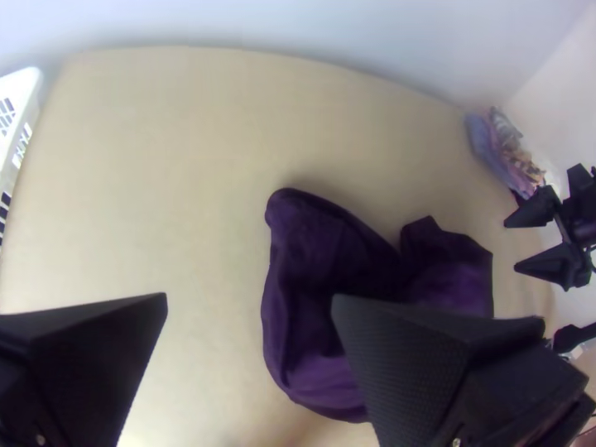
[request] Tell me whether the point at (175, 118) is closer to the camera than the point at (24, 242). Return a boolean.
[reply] false
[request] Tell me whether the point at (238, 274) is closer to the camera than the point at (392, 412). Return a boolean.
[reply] false
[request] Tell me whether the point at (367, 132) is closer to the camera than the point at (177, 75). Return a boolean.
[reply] false
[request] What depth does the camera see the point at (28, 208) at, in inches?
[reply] 9 inches, roughly.
